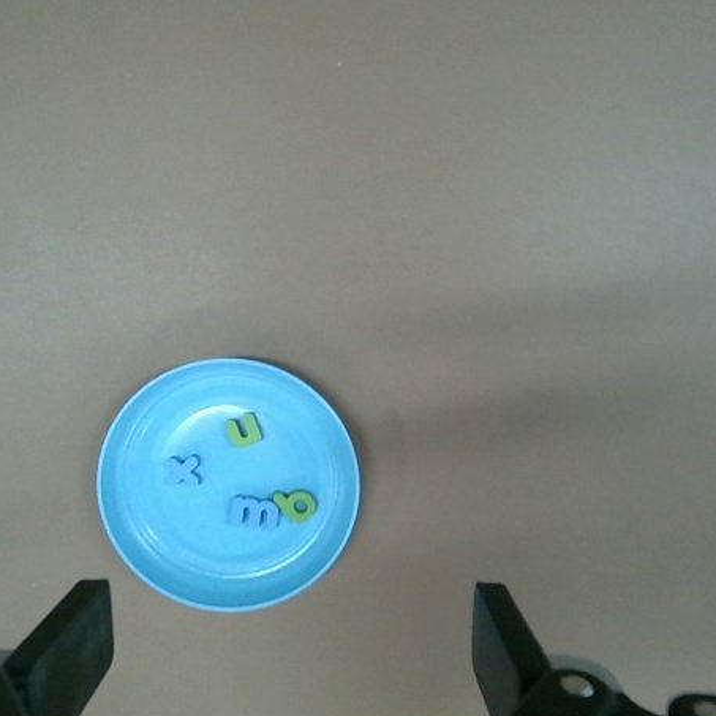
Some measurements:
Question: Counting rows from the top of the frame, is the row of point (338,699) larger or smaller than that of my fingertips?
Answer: The row number is larger for point (338,699).

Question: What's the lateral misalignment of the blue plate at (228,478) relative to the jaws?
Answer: 7.2 cm left, roughly.

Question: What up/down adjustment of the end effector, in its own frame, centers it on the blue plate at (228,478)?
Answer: Shift 4.0 cm down.

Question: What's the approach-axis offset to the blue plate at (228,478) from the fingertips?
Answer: 32.3 cm along the approach axis.

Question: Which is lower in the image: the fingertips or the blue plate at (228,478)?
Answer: In the image, the fingertips appear lower than the blue plate at (228,478).

